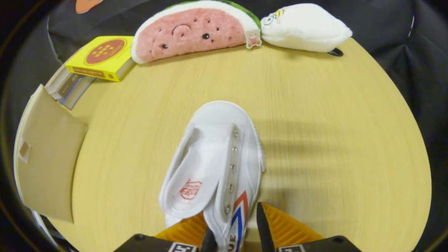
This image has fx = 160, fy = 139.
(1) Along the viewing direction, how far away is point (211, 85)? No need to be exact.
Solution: 0.28 meters
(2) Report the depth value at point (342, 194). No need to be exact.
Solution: 0.14 meters
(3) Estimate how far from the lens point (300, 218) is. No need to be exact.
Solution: 0.14 meters
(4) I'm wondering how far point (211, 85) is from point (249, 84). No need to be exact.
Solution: 0.07 meters
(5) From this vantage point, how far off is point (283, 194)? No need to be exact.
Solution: 0.16 meters
